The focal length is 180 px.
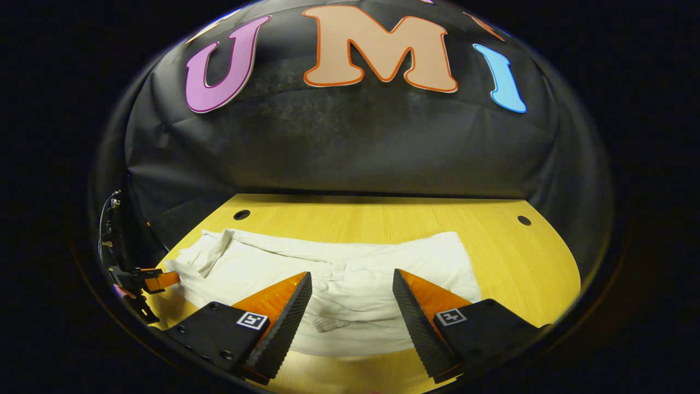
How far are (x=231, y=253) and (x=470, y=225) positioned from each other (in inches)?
22.32

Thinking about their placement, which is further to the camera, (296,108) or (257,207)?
(257,207)

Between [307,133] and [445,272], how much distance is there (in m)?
0.423

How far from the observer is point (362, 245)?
0.327 metres

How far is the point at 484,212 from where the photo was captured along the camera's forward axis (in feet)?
1.326

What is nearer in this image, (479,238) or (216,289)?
(216,289)

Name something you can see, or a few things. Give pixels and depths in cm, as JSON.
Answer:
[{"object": "trousers", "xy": [350, 268], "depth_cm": 25.8}]

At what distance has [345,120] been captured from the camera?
1.174 ft

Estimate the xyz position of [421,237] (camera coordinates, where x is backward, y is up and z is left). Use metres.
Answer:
(-0.356, -0.090, -0.156)

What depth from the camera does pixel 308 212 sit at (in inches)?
18.15

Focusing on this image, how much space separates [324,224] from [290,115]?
0.996ft

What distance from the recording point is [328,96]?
1.037ft

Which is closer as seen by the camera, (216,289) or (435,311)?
(435,311)

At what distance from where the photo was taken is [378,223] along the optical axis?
0.410 meters

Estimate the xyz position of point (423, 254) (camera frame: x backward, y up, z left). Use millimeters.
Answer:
(-255, -98, -118)

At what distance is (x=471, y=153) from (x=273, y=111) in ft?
1.685

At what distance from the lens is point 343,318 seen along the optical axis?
0.172 meters

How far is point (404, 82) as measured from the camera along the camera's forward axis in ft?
0.961
